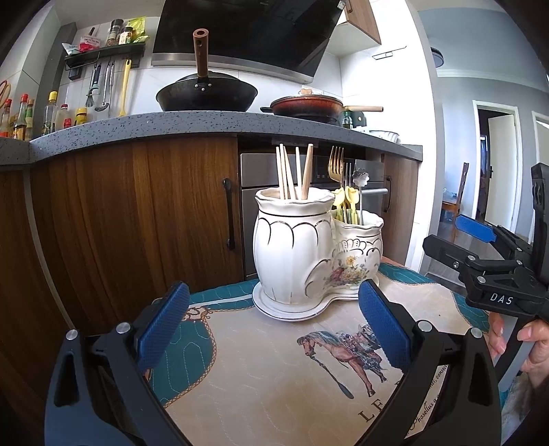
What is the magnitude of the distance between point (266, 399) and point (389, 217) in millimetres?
893

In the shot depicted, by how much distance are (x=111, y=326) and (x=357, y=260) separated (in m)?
0.519

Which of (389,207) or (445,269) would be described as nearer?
(389,207)

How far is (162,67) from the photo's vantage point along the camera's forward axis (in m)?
0.674

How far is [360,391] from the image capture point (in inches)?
5.34

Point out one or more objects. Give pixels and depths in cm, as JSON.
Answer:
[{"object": "forks", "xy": [336, 164], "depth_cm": 32.0}, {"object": "chopsticks", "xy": [289, 178], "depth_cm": 25.7}, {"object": "horse-print cloth", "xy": [274, 376], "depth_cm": 16.4}, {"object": "ceramic holder", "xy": [308, 253], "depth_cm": 19.9}]

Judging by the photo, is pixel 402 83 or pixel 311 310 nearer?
pixel 311 310

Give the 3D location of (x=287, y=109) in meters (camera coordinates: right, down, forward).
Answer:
(0.061, -0.468, 0.767)

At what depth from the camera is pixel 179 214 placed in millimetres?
387

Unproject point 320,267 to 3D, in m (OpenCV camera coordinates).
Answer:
(0.049, 0.042, 0.207)

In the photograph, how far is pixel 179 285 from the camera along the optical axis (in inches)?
3.93

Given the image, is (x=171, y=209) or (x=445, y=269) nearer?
(x=171, y=209)

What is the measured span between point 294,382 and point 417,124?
50.16 inches

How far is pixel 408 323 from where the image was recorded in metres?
0.068

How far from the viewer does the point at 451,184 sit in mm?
2475

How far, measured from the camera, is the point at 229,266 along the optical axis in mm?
474

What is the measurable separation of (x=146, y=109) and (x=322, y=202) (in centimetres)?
92.5

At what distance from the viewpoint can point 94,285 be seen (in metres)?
0.310
